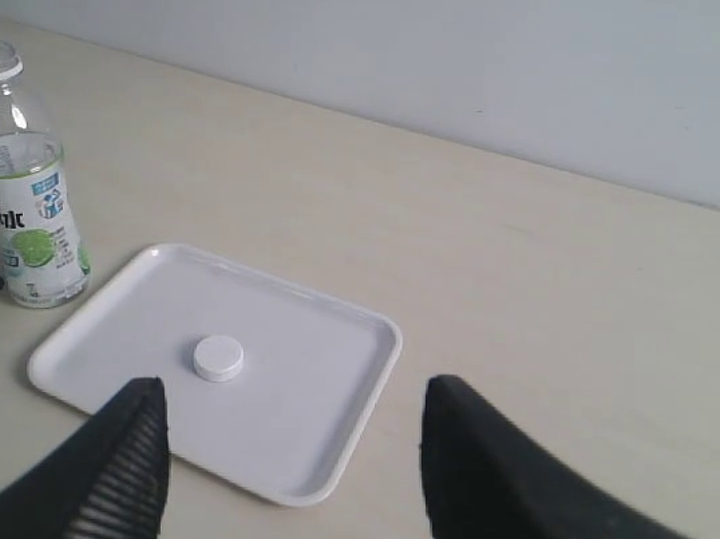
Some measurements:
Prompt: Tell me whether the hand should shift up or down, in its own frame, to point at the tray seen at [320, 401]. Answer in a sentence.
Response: It's down.

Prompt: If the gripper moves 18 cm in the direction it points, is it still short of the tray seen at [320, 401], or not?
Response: Yes.

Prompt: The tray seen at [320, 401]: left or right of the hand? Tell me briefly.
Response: Hmm, right.

